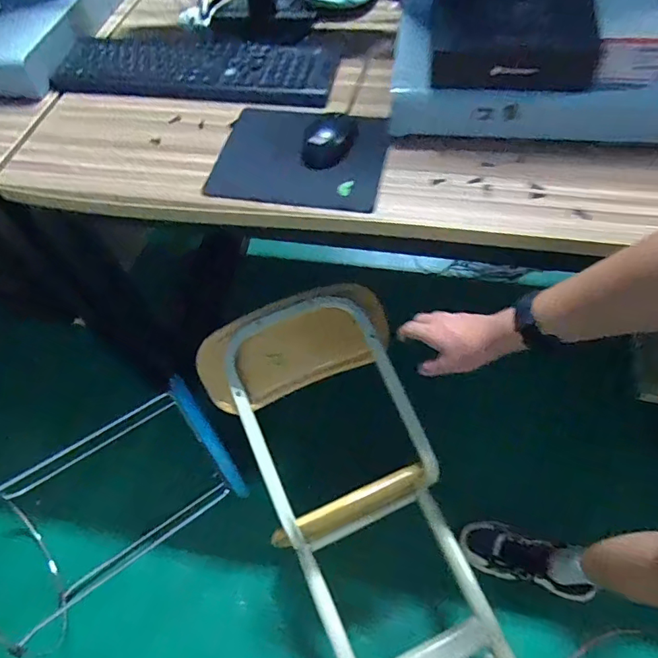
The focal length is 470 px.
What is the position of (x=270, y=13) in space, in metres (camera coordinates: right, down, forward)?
(-0.108, -0.586, 0.875)

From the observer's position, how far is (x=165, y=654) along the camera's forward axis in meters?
1.012

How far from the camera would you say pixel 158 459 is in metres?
1.245

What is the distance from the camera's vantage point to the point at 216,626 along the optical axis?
1.040 meters

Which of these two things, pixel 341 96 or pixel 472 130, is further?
pixel 341 96

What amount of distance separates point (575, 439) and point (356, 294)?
652 millimetres

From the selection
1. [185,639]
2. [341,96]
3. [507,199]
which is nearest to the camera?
[507,199]

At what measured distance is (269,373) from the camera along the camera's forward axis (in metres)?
0.822

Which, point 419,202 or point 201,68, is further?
point 201,68

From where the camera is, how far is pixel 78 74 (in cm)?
81.4

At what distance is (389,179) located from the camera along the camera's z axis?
2.071 ft

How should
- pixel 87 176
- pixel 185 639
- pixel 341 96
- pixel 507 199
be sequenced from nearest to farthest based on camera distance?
1. pixel 507 199
2. pixel 87 176
3. pixel 341 96
4. pixel 185 639

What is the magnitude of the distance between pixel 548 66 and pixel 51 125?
743 millimetres

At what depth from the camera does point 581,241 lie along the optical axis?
56.6 cm

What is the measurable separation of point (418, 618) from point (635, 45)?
1066mm

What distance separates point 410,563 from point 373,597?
0.109 metres

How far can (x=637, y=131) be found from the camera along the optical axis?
64.5 centimetres

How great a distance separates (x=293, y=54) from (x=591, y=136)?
0.477 m

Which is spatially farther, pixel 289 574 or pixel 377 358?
pixel 289 574

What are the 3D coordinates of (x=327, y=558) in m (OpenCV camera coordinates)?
(-0.004, 0.494, 1.018)

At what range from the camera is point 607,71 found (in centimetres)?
59.1

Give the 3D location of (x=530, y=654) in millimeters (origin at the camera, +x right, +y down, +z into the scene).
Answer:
(413, 668, 968)

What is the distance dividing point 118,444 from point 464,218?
1.046m
